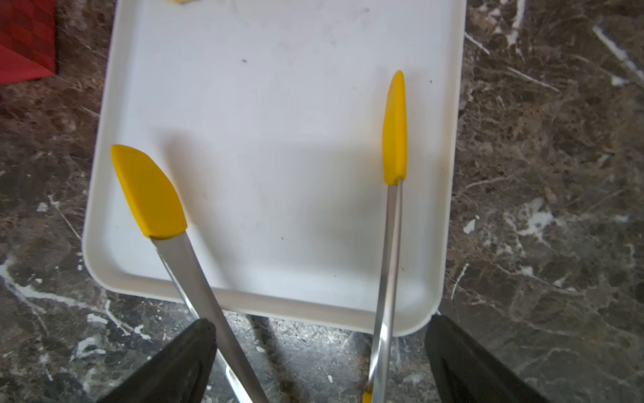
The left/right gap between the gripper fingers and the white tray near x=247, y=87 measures 6.1cm left.
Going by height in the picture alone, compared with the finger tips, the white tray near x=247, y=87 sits higher.
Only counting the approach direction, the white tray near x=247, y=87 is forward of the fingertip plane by 13.6cm.
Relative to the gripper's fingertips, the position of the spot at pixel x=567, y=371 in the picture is lower.
